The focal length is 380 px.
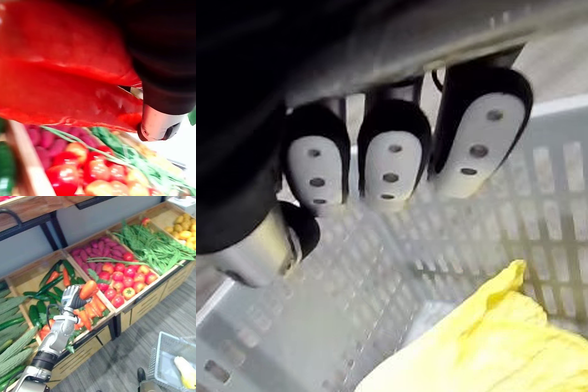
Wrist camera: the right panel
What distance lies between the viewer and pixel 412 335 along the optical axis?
1.216 feet

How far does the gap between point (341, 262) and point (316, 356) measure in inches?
3.05

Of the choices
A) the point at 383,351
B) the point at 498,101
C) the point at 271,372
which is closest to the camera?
the point at 498,101

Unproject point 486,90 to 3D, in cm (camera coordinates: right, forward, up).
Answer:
(1.9, 8.7, 2.2)

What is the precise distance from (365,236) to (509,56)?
0.840 feet

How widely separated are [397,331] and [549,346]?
0.489ft

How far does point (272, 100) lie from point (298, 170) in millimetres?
34

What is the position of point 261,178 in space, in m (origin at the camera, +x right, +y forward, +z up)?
(-0.025, 0.070, 0.003)

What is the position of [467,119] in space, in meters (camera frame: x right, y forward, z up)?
(0.017, 0.092, 0.017)

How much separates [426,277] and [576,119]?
0.200 metres

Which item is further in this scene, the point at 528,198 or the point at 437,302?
the point at 437,302

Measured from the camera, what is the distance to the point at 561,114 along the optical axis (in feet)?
0.741

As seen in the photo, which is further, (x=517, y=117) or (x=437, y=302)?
(x=437, y=302)

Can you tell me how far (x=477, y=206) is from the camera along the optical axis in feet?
0.951

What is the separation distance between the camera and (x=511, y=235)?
29.5 centimetres

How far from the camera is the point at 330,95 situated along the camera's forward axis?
0.068 m

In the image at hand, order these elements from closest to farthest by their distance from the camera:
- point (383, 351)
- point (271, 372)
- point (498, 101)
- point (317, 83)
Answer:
point (317, 83)
point (498, 101)
point (271, 372)
point (383, 351)

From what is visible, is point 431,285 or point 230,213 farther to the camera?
point 431,285

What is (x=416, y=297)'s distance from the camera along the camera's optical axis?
1.270ft

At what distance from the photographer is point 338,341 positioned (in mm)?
306

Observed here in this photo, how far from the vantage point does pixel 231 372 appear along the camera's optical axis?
22.8 cm

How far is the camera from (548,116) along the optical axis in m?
0.229

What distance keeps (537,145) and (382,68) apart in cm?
19.9
